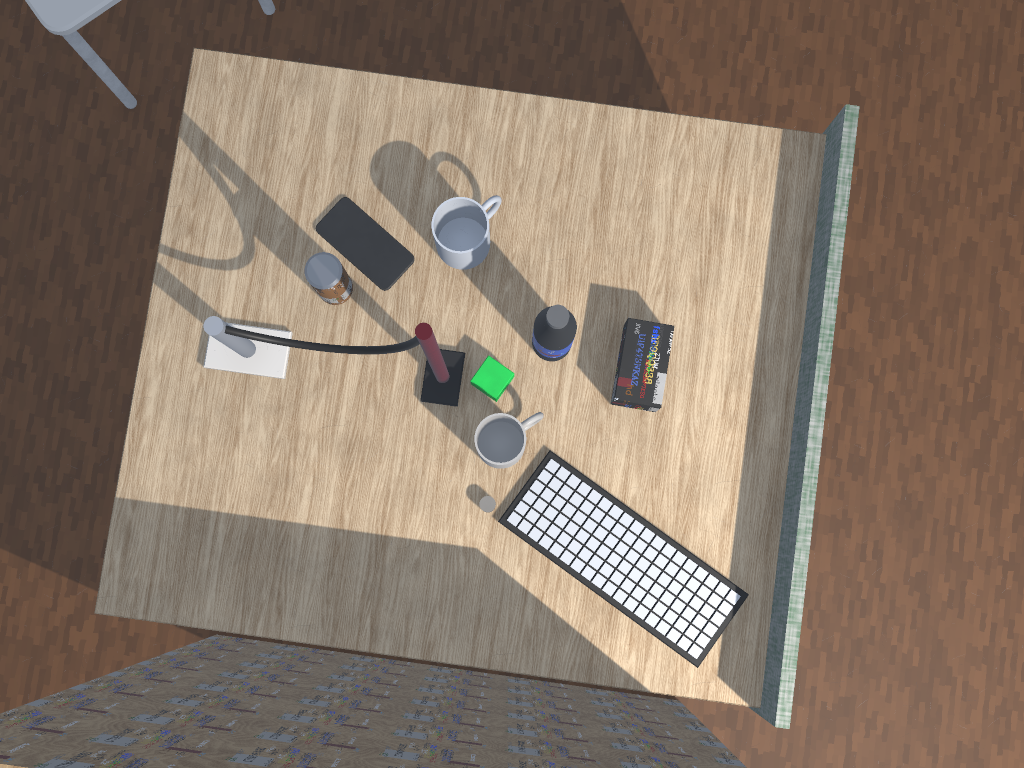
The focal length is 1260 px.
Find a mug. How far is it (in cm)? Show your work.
Position in the image: (463, 231)
Edge pixels: (452, 267), (469, 198)
Size in the image = sqrt((469 - 452)**2 + (267 - 198)**2) = 71 px
Physical size ~ 10.3 cm
Distance = focal length * physical size / size in the image = 1260 * 10.3 / 71 = 182.8 cm
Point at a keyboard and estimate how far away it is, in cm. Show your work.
Position in the image: (623, 558)
Edge pixels: (523, 486), (722, 630)
Size in the image = sqrt((722 - 523)**2 + (630 - 486)**2) = 246 px
Physical size ~ 35.6 cm
Distance = focal length * physical size / size in the image = 1260 * 35.6 / 246 = 182.3 cm
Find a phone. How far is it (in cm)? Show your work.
Position in the image: (365, 243)
Edge pixels: (329, 212), (401, 275)
Size in the image = sqrt((401 - 329)**2 + (275 - 212)**2) = 96 px
Physical size ~ 14.6 cm
Distance = focal length * physical size / size in the image = 1260 * 14.6 / 96 = 191.6 cm
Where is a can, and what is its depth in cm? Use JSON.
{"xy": [328, 278], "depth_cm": 176.5}
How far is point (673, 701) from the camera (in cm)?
268.6
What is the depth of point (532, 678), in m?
2.723
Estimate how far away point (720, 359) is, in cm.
189.0
